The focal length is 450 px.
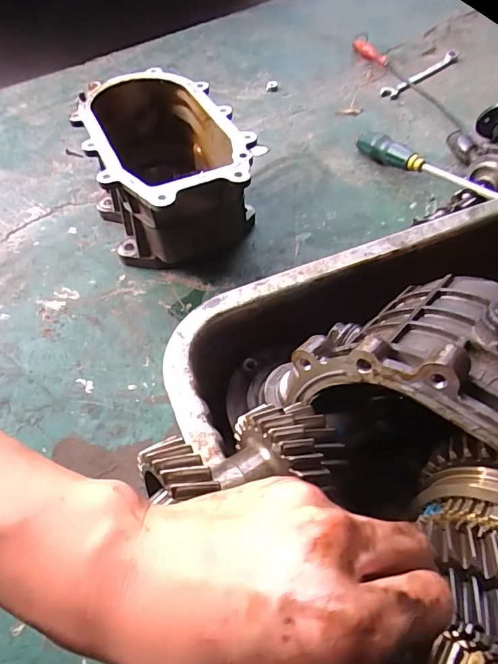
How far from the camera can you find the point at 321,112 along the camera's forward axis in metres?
0.762

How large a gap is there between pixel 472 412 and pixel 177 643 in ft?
0.517

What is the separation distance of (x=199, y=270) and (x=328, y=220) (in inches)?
7.33

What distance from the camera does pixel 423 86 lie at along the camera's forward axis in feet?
2.775

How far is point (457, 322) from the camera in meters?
0.277

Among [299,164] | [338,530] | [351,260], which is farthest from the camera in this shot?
[299,164]

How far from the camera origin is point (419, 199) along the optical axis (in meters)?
0.618

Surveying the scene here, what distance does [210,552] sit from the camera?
151 mm

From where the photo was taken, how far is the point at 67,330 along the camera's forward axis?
0.488 m

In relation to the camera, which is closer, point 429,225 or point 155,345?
point 429,225

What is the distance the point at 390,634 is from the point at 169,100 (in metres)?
0.626

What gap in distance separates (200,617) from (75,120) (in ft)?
1.787

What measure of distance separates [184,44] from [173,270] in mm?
664

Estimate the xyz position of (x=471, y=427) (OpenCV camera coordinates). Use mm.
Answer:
(107, 46, 214)

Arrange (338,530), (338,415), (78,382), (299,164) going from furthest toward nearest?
(299,164)
(78,382)
(338,415)
(338,530)

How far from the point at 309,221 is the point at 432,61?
57.1 centimetres

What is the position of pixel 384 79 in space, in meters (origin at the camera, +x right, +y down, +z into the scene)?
(0.265, -0.495, 0.873)

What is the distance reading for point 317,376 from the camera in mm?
266

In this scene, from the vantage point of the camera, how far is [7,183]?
25.36 inches

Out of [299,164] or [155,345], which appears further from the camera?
[299,164]

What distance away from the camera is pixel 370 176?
0.657 metres

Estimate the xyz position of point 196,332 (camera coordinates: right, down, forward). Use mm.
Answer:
(-42, 0, 355)

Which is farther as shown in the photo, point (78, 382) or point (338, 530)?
point (78, 382)
